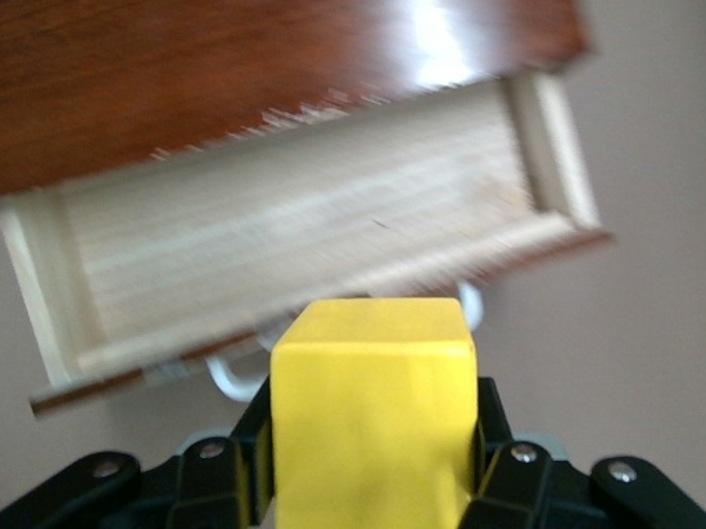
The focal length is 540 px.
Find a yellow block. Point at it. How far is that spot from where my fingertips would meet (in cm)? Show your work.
Where the fingertips would meet: pixel (384, 406), depth ≈ 16.4 cm
Yellow block: pixel (375, 375), depth ≈ 12.7 cm
Forward = object depth - fingertip depth = 12.7 - 16.4 = -3.7 cm
Right of the fingertips ≈ 0.0 cm
Down from the fingertips ≈ -2.1 cm
Straight-line distance = sqrt(forward^2 + right^2 + down^2) = sqrt((-3.7)^2 + 0.0^2 + (-2.1)^2) = 4.3 cm
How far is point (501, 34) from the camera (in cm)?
28.7
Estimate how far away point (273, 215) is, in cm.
35.5
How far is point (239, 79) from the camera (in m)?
0.27
